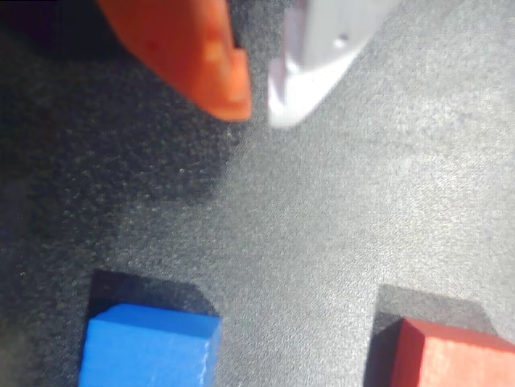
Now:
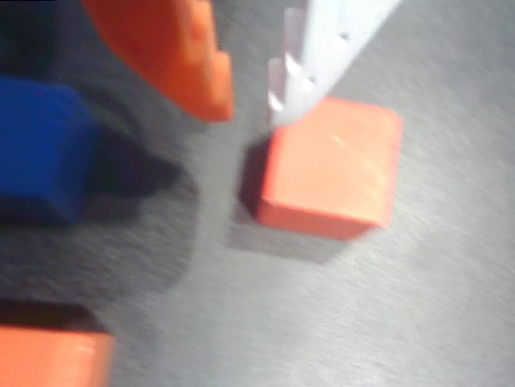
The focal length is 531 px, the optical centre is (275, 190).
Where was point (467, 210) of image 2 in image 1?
out of view
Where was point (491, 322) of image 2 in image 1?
out of view
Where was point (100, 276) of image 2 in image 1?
out of view
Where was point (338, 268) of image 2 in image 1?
out of view
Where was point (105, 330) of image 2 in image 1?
out of view
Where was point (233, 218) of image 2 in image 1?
out of view
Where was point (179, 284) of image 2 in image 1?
out of view
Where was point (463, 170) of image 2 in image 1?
out of view
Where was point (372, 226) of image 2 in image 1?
out of view
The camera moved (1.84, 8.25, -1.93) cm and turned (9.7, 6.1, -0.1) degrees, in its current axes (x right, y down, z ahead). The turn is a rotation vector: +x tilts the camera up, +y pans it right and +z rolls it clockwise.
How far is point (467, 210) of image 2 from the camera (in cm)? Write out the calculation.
Match in image 1: out of view, so can't triangulate
Estimated depth ≈ 16.4 cm
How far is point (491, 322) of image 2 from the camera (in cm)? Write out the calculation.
Match in image 1: out of view, so can't triangulate
Estimated depth ≈ 15.4 cm
